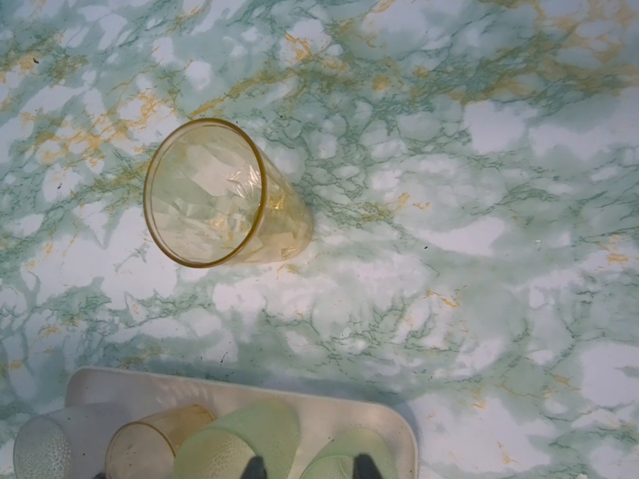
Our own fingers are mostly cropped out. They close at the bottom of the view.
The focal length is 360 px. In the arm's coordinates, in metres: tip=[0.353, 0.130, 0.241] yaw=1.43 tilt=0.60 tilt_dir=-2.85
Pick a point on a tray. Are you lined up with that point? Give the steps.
Tray: at (142, 394)
Going straight down, the gripper lands at: (375, 351)
Offset right in the image ≈ -0.248 m
Offset up in the image ≈ -0.052 m
Image right, in the arm's axes = (cos(yaw), sin(yaw)) = (cos(1.43), sin(1.43)) = (0.140, 0.990)
Image up, in the arm's axes = (-sin(yaw), cos(yaw)) = (-0.990, 0.140)
Move = offset right × image right + offset up × image up = -0.248 × (0.140, 0.990) + (-0.052) × (-0.990, 0.140) = (0.017, -0.253) m
Target = tip + move = (0.353, 0.130) + (0.017, -0.253) = (0.370, -0.123) m
Length of the move = √(0.017² + (-0.253)²) = 0.254 m
Lined up (within 0.02 m)? 0.254 ≥ 0.02, so no
